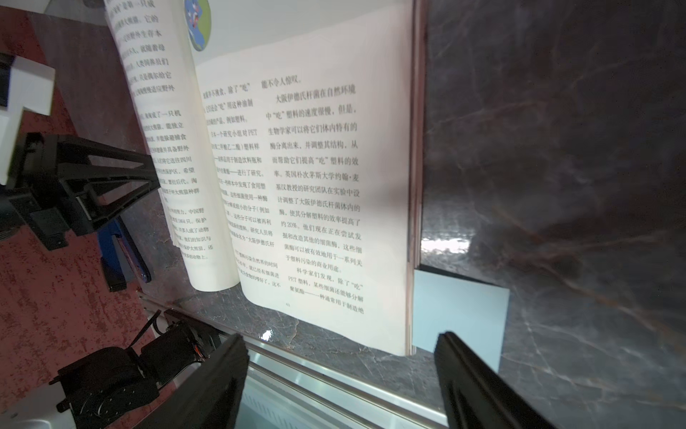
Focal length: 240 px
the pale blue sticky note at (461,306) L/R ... right
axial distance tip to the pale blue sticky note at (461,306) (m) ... 0.034
